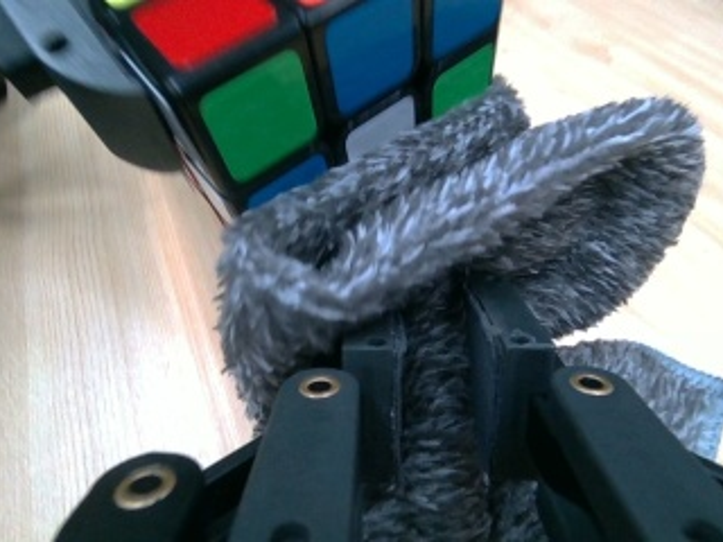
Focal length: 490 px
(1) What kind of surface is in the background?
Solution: Light wood surface
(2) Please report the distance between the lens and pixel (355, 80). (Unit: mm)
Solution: It's about 114 millimetres away.
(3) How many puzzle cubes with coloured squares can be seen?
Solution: There is one puzzle cube in view.
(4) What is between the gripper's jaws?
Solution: A grey fuzzy cloth
